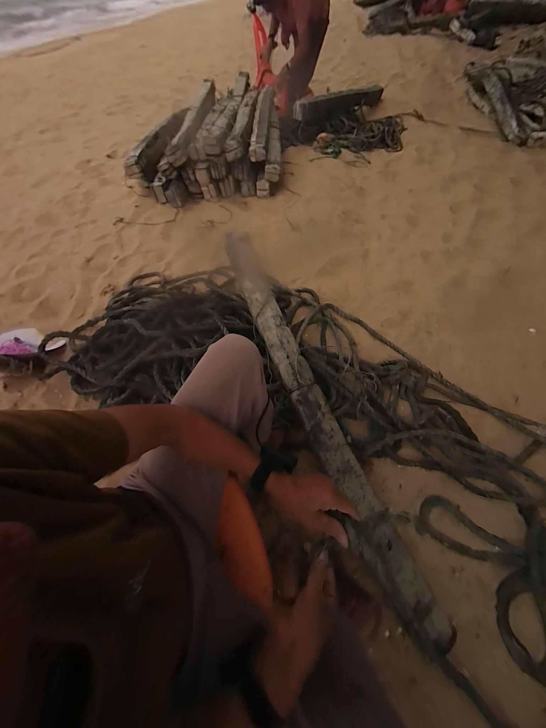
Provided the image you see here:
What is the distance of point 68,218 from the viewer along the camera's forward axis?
182.6 cm

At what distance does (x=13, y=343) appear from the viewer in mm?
1056

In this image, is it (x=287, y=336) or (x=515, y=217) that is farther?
(x=515, y=217)

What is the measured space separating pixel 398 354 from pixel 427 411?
0.26m

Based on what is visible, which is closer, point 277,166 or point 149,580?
point 149,580

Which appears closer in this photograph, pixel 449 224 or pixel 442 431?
pixel 442 431

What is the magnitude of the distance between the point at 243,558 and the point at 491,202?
242.3 centimetres

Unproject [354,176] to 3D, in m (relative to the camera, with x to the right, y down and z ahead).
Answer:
(0.692, -1.589, 1.978)

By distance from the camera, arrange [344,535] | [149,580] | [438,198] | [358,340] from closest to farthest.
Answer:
[149,580], [344,535], [358,340], [438,198]

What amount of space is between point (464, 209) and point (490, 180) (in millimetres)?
464

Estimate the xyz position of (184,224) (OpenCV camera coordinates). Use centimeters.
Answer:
(-65.8, -103.0, 173.0)

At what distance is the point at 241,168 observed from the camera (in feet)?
5.69

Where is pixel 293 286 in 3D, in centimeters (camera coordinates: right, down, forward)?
(10.5, -40.0, 120.6)

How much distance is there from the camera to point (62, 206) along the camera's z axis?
1921 mm

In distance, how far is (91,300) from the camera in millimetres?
1309

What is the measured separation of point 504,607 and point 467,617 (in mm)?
98

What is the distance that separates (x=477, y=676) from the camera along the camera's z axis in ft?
1.86

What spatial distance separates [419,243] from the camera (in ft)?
4.76

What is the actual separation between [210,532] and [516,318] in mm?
1518

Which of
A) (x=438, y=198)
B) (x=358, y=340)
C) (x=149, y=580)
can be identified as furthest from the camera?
(x=438, y=198)

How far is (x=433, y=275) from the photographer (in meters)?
1.25

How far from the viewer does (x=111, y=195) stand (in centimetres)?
200.2

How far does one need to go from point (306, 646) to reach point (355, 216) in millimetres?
1968
